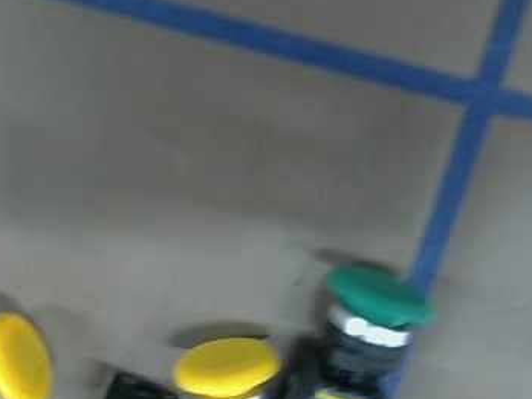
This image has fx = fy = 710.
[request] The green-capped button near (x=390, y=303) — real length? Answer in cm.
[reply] 3.6 centimeters
